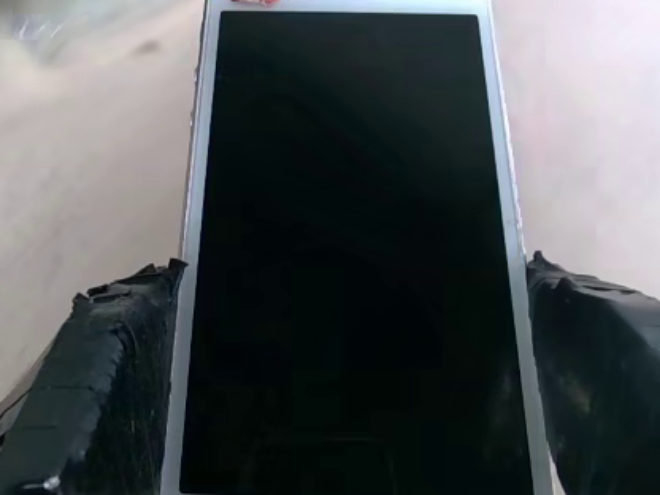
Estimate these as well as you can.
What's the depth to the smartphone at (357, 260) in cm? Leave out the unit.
10.2
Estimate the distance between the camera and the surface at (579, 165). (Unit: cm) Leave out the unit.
17.7
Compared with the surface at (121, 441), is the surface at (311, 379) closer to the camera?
no
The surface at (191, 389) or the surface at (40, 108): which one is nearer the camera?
surface at (191, 389)
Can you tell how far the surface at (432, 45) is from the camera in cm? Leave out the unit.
12.2
